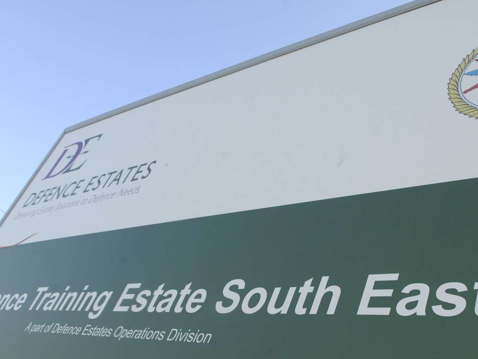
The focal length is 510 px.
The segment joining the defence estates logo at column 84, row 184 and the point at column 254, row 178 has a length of 0.684 metres.
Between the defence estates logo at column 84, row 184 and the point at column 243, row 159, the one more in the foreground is the point at column 243, row 159.
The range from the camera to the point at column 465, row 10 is 0.908 metres.
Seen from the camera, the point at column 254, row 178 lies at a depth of 1.031 metres.
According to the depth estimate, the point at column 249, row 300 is 0.848 metres from the camera.
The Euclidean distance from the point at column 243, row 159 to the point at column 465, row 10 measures 0.512 metres.
